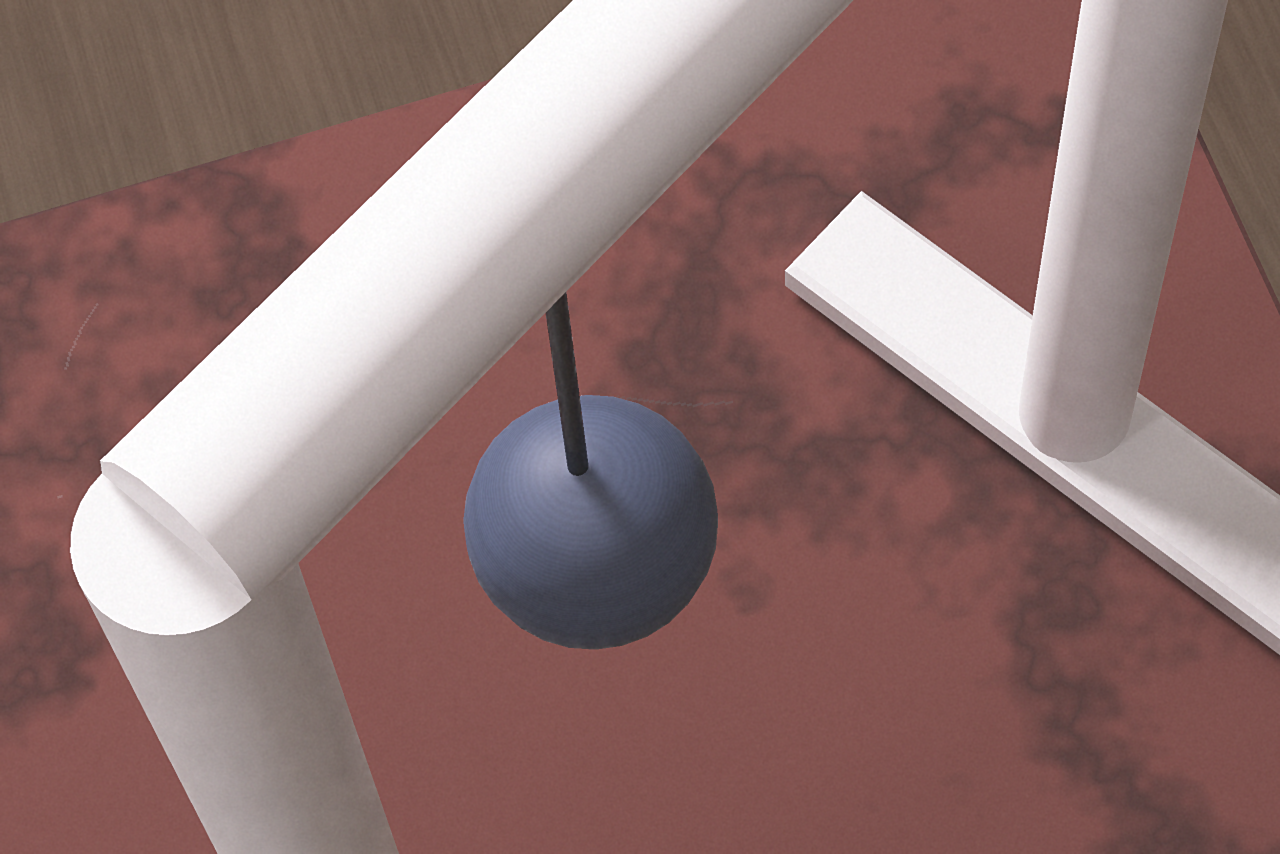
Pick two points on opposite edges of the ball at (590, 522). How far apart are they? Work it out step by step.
Actual size ≈ 4.2 cm
Edges: (466, 542), (715, 502)
Size in the image = √((715 - 466)² + (542 - 502)²) = 252 px
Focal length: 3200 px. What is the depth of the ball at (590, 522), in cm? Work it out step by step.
Depth = focal length × actual size / size in the image = 3200 × 4.2 / 252 = 53.3 cm
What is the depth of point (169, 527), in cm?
41.2
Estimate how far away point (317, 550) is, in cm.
79.0
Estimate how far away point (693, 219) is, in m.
0.83
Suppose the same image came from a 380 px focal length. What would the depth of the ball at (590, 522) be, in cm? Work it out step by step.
Depth = focal length × actual size / size in the image = 380 × 4.2 / 252 = 6.3 cm
